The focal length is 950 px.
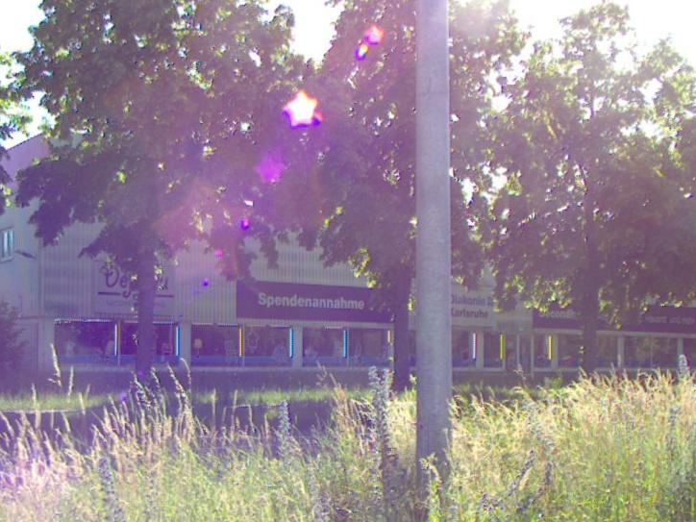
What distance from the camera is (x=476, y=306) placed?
4821 cm

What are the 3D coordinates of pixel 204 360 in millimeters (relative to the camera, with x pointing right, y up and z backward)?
(-5765, -3829, -37504)

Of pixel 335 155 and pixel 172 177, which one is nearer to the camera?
pixel 335 155

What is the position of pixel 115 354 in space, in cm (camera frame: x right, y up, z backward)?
(-878, -336, -3483)

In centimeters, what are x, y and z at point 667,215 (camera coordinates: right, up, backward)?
(1105, 145, -3693)

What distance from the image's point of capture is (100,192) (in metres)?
26.5

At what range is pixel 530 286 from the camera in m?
41.6

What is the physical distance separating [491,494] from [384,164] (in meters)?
30.3

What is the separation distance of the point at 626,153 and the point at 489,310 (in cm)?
1194

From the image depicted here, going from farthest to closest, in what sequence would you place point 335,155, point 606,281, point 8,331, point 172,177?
point 606,281 > point 8,331 > point 172,177 > point 335,155

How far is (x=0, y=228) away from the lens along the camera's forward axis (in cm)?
3593

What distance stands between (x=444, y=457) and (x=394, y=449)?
1.07m

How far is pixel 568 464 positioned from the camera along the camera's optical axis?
24.0ft

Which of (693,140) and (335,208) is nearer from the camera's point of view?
(335,208)

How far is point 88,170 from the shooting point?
24752 mm

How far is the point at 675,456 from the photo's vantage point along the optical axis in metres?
6.51

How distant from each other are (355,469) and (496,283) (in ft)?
117

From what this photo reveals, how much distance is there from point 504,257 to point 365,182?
43.4 feet

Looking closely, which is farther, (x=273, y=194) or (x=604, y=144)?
(x=604, y=144)

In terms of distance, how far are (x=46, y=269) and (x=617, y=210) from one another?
20743mm

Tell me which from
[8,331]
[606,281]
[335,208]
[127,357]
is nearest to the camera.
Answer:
[8,331]

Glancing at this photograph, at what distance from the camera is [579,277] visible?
38690 mm

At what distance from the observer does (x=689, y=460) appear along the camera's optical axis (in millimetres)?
6515
